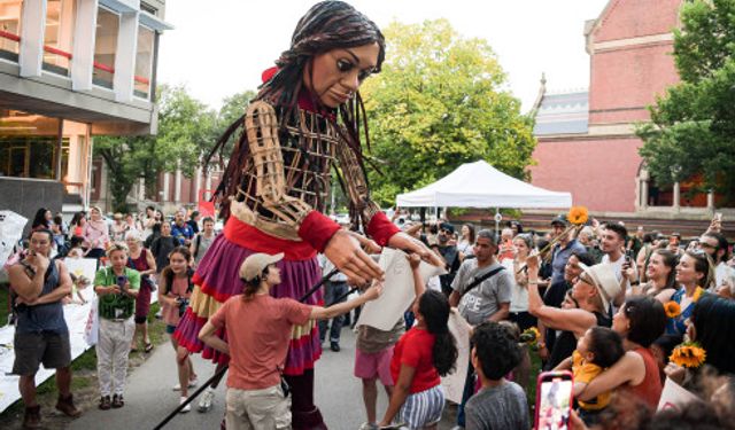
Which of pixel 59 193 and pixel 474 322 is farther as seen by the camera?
pixel 59 193

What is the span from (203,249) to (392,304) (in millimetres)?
6423

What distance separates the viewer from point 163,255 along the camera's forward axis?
9805 millimetres

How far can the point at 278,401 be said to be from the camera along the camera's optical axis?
3119 mm

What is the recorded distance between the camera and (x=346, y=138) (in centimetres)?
308

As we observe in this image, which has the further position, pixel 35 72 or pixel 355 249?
pixel 35 72

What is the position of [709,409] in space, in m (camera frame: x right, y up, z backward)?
(0.66, -0.38, -1.12)

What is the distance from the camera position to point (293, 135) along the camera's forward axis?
2723mm

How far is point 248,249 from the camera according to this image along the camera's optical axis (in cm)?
282

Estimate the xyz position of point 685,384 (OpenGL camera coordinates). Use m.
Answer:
(1.61, -0.86, -2.93)

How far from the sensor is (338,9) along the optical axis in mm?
2730

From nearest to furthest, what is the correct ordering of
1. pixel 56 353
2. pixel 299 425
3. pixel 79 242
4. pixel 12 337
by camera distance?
pixel 299 425
pixel 56 353
pixel 12 337
pixel 79 242

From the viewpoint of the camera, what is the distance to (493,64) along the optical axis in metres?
24.9

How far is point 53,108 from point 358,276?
16273 millimetres

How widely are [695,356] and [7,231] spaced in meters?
8.44

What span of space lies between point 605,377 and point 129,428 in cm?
405

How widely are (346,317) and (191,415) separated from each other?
14.8 feet

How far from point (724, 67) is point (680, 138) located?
9.05 feet

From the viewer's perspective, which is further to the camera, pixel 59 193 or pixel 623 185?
pixel 623 185

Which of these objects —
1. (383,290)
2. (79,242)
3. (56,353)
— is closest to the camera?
(383,290)

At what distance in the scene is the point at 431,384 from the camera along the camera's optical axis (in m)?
4.00

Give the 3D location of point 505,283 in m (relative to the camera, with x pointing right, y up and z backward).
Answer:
(1.28, -0.64, -5.35)

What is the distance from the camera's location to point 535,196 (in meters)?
11.0
